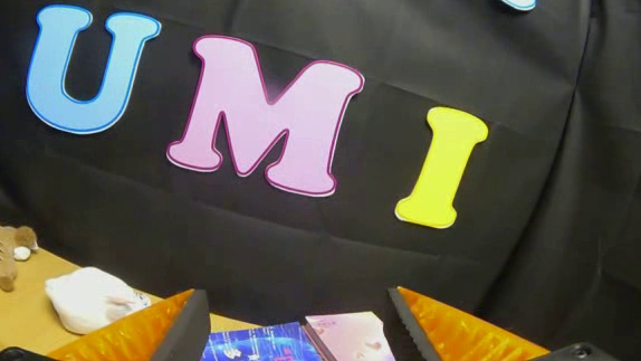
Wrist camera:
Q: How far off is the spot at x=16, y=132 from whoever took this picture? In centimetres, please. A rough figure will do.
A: Around 66 cm.
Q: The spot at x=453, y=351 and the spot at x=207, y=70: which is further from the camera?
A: That would be the spot at x=207, y=70.
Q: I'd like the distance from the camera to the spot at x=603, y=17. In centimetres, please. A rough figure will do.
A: I'd estimate 67 cm.
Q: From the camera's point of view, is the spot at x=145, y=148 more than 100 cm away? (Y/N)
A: N.
